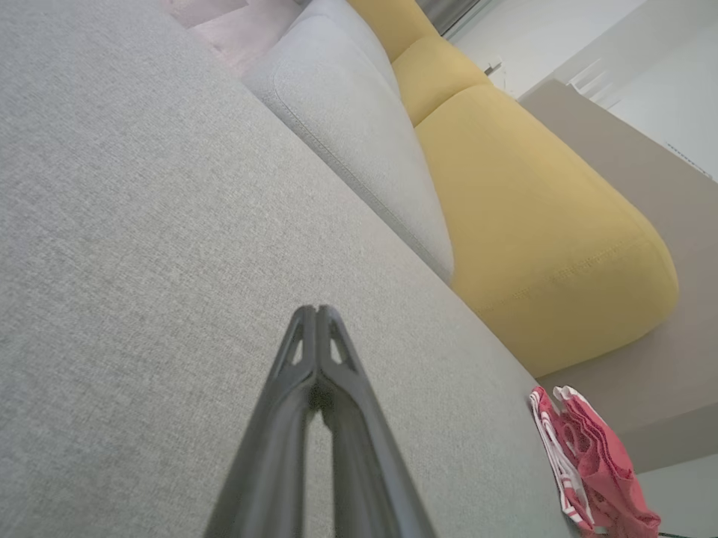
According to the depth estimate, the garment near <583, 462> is 434 mm from the camera.
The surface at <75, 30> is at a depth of 221 mm.
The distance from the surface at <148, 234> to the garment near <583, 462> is 509 mm.
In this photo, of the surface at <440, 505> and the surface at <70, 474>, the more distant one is the surface at <440, 505>.
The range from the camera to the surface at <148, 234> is 177 mm.
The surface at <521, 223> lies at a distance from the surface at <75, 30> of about 835 mm.
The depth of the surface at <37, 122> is 161 mm.
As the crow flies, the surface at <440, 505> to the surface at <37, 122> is 331 mm.
